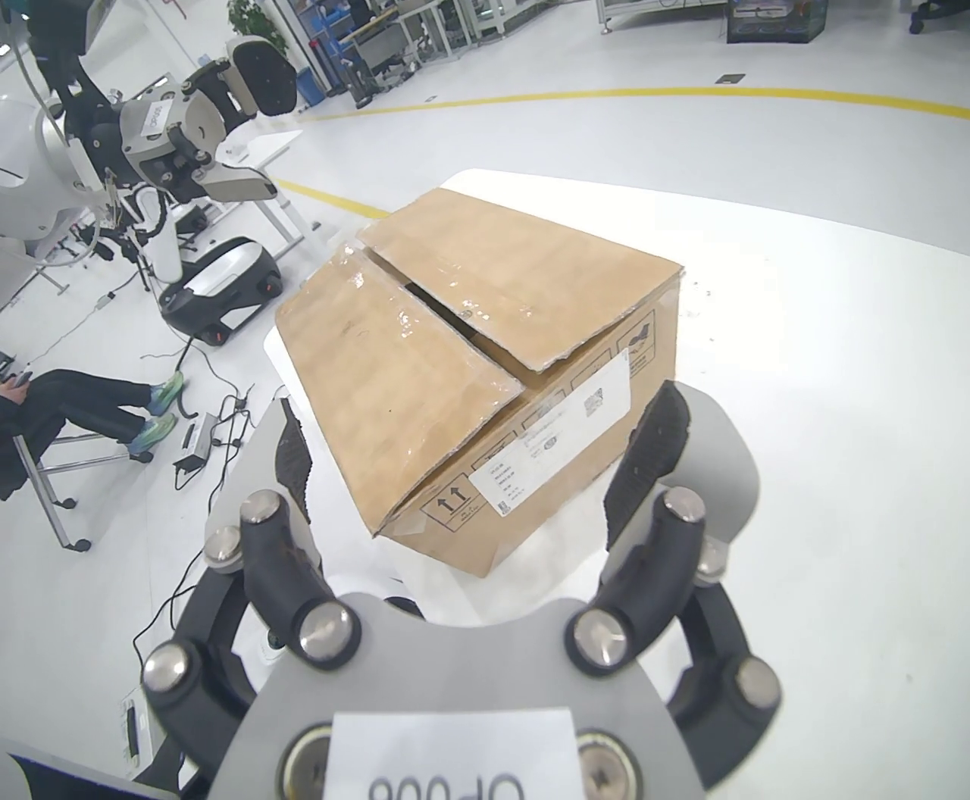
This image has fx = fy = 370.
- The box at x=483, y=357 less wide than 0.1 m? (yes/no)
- no
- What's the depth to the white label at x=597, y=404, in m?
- roughly 0.251 m
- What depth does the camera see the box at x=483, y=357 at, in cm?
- roughly 22.6 cm
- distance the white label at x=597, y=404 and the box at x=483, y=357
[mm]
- roughly 89 mm
